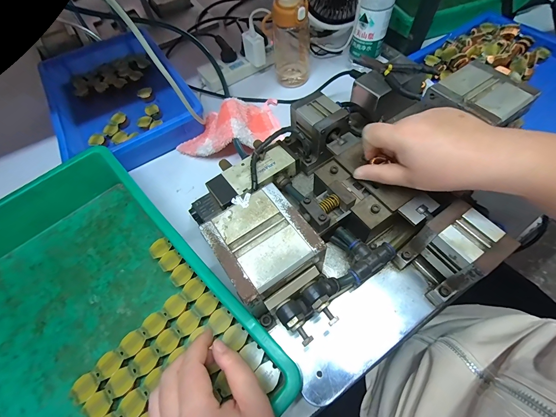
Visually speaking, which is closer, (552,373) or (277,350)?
(552,373)

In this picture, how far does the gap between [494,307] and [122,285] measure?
56.4 centimetres

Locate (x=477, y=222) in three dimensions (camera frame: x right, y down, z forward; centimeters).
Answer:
(19.7, 1.4, 26.6)

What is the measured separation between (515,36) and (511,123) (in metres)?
0.37

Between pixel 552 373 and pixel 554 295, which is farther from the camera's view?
pixel 554 295

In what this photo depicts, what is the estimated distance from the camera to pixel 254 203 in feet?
0.92

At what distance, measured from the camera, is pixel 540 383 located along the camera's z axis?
0.17m

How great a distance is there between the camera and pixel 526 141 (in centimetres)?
22.9

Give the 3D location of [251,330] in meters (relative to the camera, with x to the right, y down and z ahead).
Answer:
(-0.026, 0.124, 0.274)

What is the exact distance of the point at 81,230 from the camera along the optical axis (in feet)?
1.41

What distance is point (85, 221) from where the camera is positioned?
43.7 cm

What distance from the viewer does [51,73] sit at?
58.7cm

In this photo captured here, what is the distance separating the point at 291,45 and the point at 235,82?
16.0 cm

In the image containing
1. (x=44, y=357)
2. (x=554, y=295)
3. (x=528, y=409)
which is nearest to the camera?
(x=528, y=409)

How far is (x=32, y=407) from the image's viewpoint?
311mm

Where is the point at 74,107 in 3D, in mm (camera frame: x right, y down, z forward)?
(-434, -216, 578)

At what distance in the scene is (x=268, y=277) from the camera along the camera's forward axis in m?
0.24

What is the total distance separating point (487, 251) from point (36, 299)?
55.8cm

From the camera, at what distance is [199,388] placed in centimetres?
20.0

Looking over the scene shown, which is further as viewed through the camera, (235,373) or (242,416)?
(235,373)

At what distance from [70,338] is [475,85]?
617mm

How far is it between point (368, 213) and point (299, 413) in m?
0.23

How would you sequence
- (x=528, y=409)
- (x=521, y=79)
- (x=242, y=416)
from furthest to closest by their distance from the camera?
1. (x=521, y=79)
2. (x=242, y=416)
3. (x=528, y=409)
